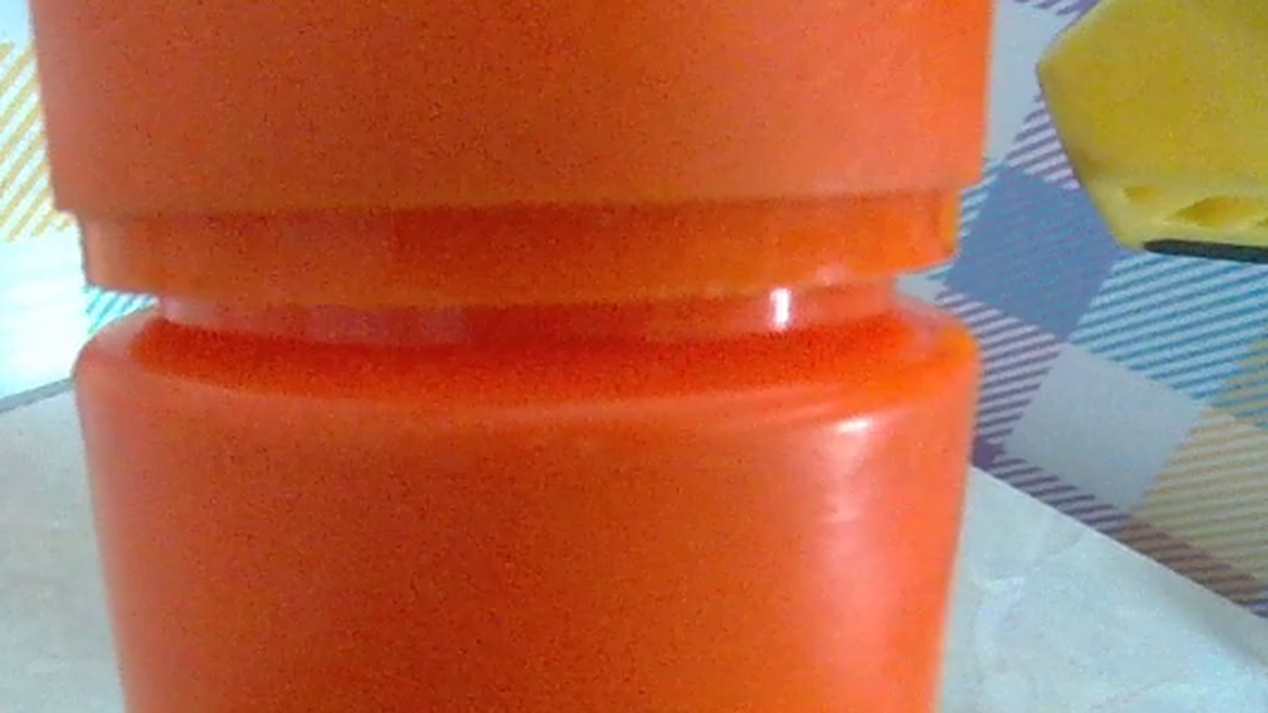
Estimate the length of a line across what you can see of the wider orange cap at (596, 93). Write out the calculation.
Physical size ≈ 5.1 cm
Edges: (44, 93), (983, 93)
Size in pixels = 983 − 44 = 939 px
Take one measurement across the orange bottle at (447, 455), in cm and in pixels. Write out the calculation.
Physical size ≈ 5.0 cm
Edges: (89, 455), (966, 455)
Size in pixels = 966 − 89 = 877 px
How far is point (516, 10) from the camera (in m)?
0.041
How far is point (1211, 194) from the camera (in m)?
0.115
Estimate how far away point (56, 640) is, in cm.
35.5
